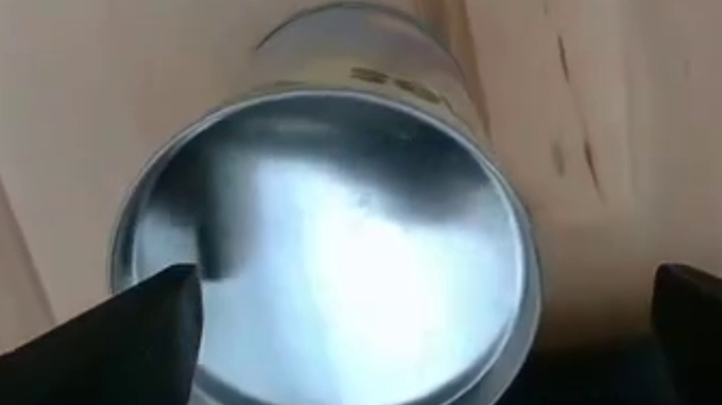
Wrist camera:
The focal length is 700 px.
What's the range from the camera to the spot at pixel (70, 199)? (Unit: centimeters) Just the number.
20.8

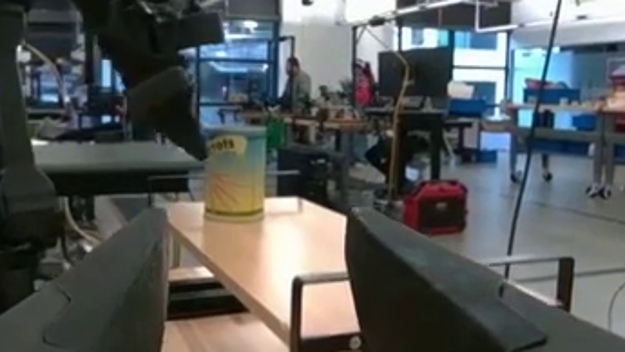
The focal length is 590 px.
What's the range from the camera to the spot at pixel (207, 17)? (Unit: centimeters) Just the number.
52.9

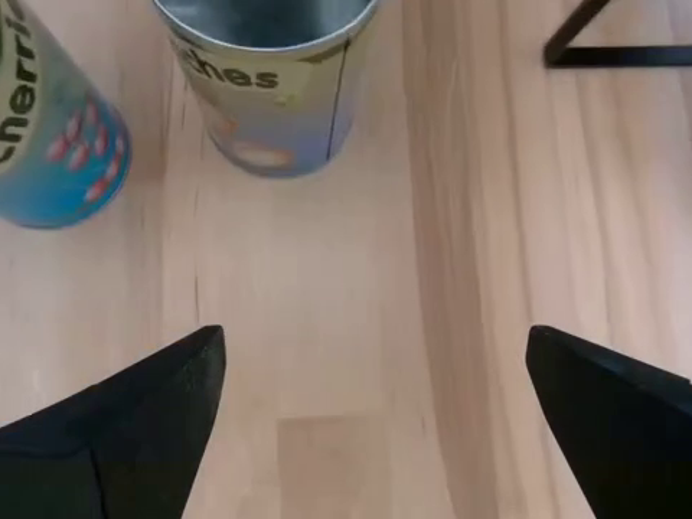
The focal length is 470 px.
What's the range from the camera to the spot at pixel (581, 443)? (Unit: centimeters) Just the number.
8.8

